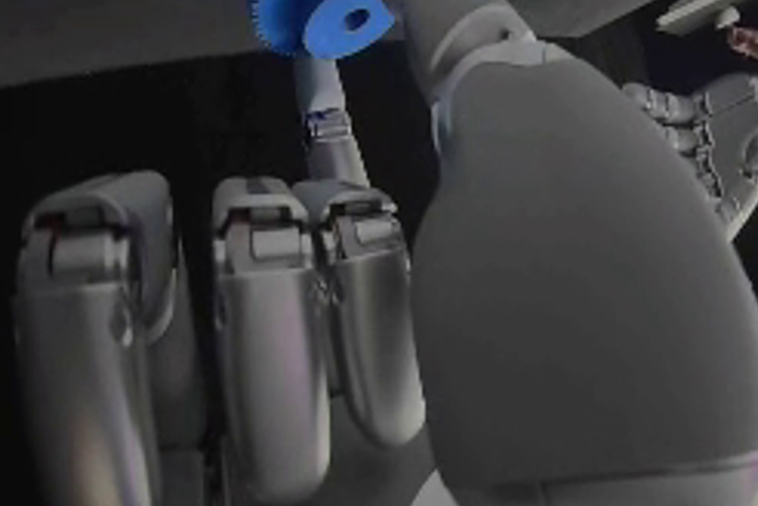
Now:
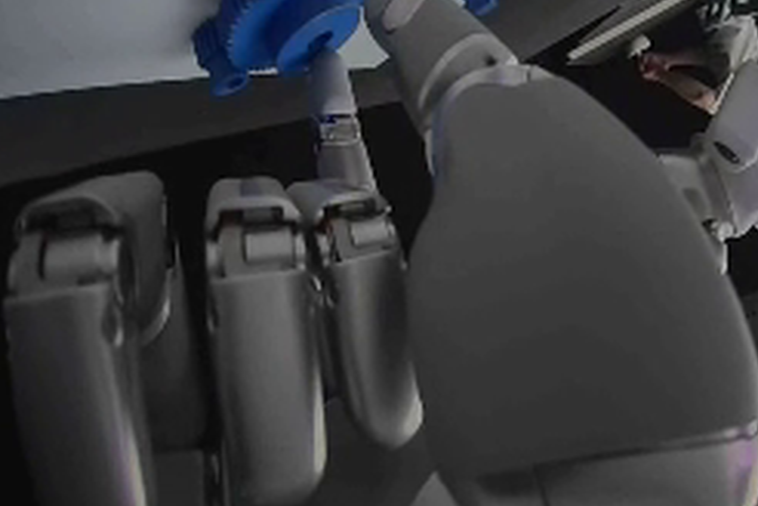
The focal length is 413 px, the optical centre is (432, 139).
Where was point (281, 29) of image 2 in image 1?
moved
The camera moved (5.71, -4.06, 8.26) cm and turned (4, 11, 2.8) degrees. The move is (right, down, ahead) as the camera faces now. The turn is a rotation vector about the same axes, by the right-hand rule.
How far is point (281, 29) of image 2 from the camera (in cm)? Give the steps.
In image 1: it moved, so can't triangulate
Depth by eye ≈ 12.8 cm
